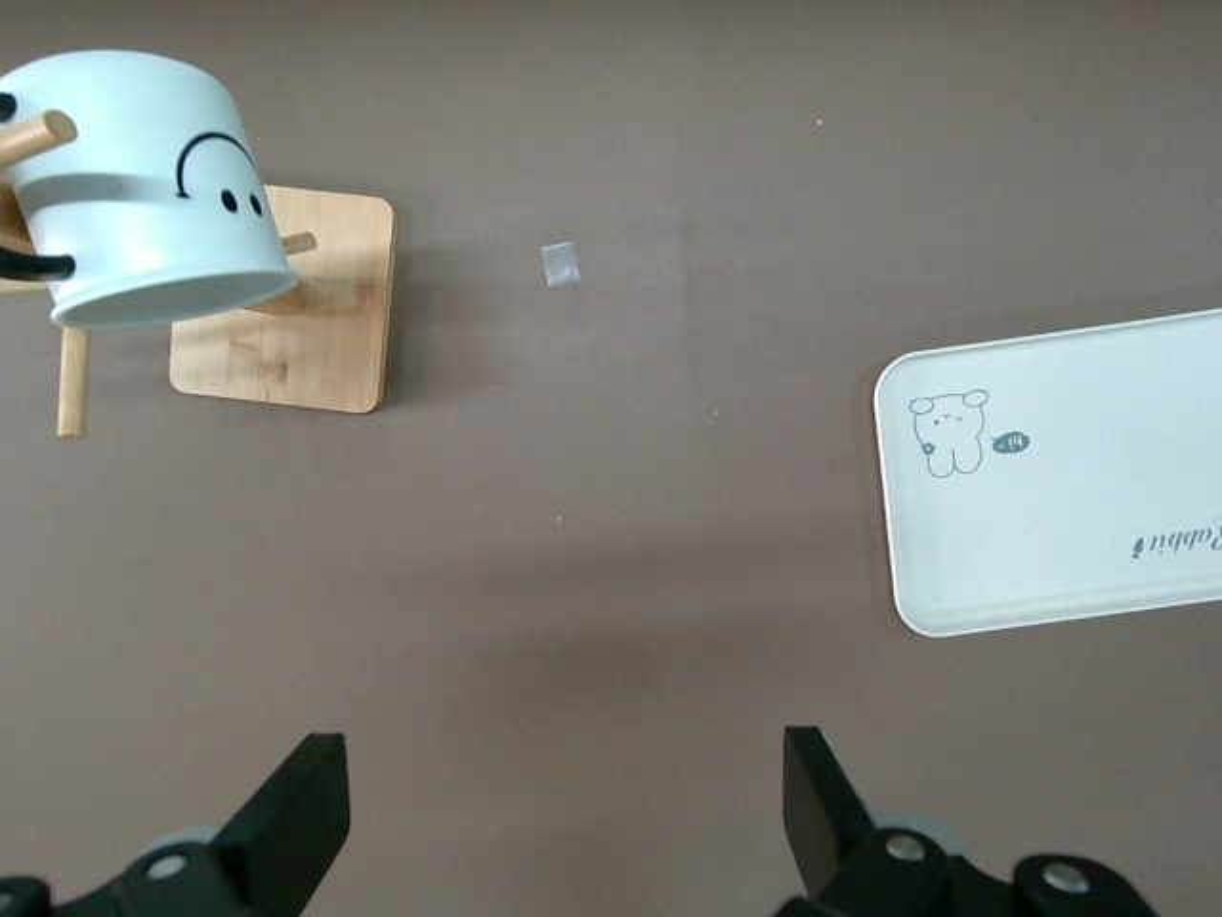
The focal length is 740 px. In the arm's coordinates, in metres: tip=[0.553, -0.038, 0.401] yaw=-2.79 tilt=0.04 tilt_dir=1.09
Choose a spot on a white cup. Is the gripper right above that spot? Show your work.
White cup: at (146, 211)
Where the gripper would land: (621, 485)
Offset right in the image ≈ -0.171 m
Offset up in the image ≈ 0.149 m
Image right, in the arm's axes = (cos(yaw), sin(yaw)) = (cos(-2.79), sin(-2.79)) = (-0.939, -0.344)
Image up, in the arm's axes = (-sin(yaw), cos(yaw)) = (0.344, -0.939)
Move = offset right × image right + offset up × image up = -0.171 × (-0.939, -0.344) + 0.149 × (0.344, -0.939) = (0.212, -0.081) m
New position = tip + move = (0.553, -0.038) + (0.212, -0.081) = (0.765, -0.119) m
Distance to move = √(0.212² + (-0.081)²) = 0.227 m
Lined up (within 0.02 m)? 0.227 ≥ 0.02, so no
